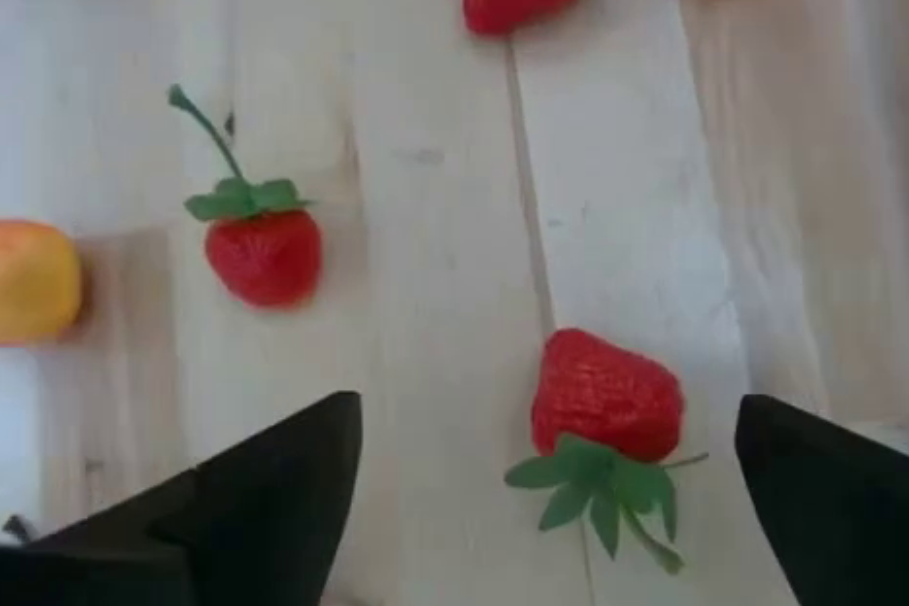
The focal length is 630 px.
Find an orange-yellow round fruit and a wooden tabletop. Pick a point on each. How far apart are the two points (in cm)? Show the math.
Orange-yellow round fruit: at (2, 282), depth ≈ 14.0 cm
Wooden tabletop: at (414, 251), depth ≈ 15.9 cm
Difference in the image plane ≈ 9.0 cm
Depth difference = 15.9 − 14.0 = 1.9 cm
Total distance = √(difference in the image plane² + depth difference²) = √(9.0² + 1.9²) = 9.2 cm
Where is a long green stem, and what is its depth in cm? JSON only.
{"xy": [208, 129], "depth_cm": 16.7}
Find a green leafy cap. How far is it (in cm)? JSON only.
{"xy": [585, 469], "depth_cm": 13.6}
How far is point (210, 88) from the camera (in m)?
0.168
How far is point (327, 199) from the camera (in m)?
0.162
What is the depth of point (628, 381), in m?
0.131
